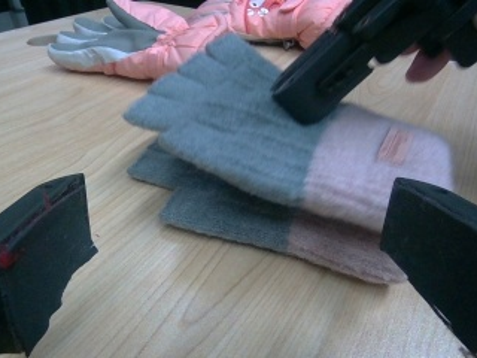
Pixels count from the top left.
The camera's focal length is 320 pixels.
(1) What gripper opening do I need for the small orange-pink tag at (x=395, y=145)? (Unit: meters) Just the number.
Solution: 0.010
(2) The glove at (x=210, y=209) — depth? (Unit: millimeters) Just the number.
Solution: 170
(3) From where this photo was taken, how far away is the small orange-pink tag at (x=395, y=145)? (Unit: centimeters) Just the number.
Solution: 14.3
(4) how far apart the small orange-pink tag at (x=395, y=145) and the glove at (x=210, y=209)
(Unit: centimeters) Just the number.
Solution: 9.2
